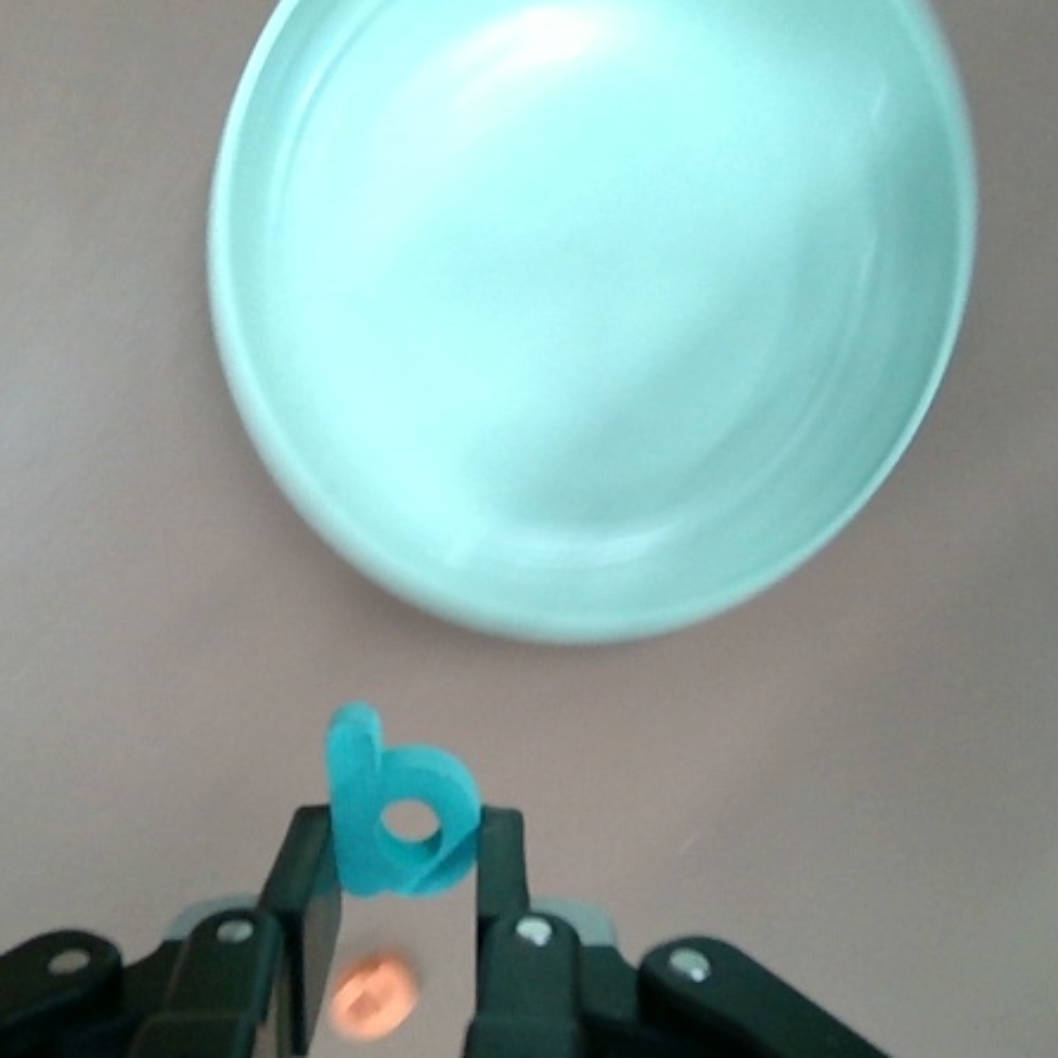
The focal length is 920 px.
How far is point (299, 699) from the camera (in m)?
0.278
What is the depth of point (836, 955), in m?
0.328
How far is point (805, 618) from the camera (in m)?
0.293
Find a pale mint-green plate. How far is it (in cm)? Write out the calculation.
Position in the image: (590, 244)
Opposite edges: (214, 300), (964, 300)
Size in the image = 964 - 214 = 750 px
Real size: about 19.8 cm
Depth = focal length * real size / size in the image = 920 * 19.8 / 750 = 24.3 cm
